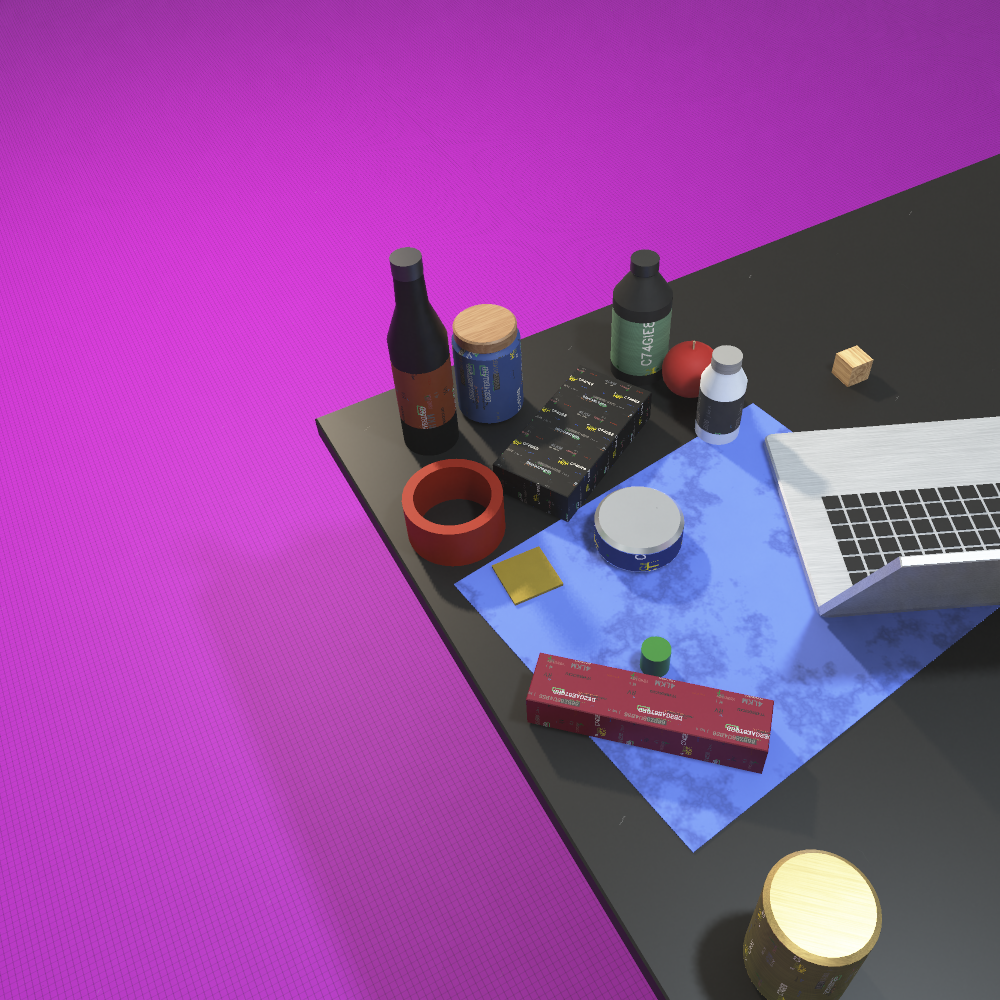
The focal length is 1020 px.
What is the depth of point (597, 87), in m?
2.901
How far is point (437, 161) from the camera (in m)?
2.681
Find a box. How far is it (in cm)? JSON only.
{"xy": [573, 442], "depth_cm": 103.3}
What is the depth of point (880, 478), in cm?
101.4
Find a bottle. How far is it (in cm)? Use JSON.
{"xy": [641, 321], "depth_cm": 107.5}
